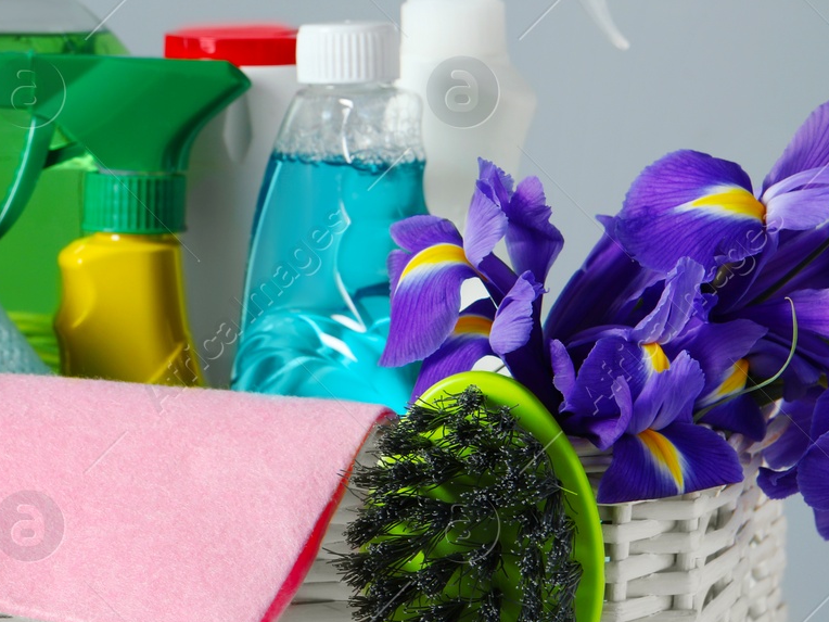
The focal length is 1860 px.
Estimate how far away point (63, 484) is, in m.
0.489
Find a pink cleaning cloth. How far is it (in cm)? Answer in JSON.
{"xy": [46, 497], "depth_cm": 48.8}
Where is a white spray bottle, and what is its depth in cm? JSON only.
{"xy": [468, 5], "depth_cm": 60.7}
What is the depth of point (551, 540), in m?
0.461
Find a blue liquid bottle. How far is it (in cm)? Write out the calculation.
Position in the image: (332, 223)
Edge pixels: (307, 396), (359, 25)
Apparent span = sqrt((359 - 307)^2 + (396 - 25)^2) = 375 px
Actual span: about 12.0 cm
Depth = focal length * actual span / apparent span = 1860 * 12.0 / 375 = 59.5 cm
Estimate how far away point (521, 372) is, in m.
0.491
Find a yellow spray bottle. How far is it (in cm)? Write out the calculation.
Position in the image: (118, 199)
Edge pixels: (104, 60), (139, 379)
Apparent span = sqrt((139 - 104)^2 + (379 - 60)^2) = 321 px
Actual span: about 10.6 cm
Depth = focal length * actual span / apparent span = 1860 * 10.6 / 321 = 61.4 cm
